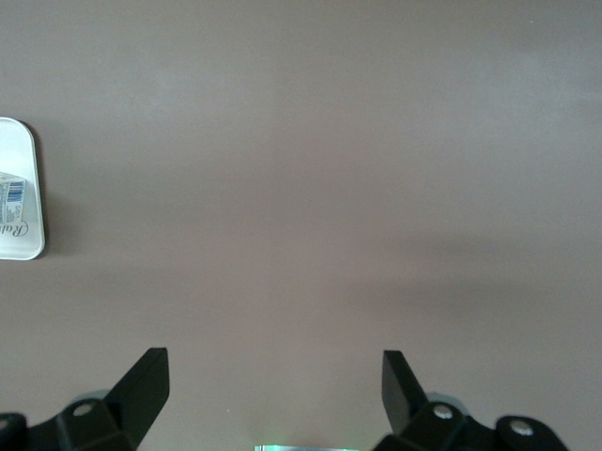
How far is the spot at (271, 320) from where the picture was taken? Looks like 602mm.
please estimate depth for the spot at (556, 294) It's roughly 583mm from the lens.
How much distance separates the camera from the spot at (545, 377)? Maybe 610mm.
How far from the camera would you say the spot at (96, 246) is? Estimated at 582mm.
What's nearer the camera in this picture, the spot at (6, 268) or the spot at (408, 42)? Pretty sure it's the spot at (408, 42).
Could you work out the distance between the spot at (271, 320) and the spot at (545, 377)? approx 473mm
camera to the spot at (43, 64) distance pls About 526mm.
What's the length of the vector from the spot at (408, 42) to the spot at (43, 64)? Best guess: 529mm.
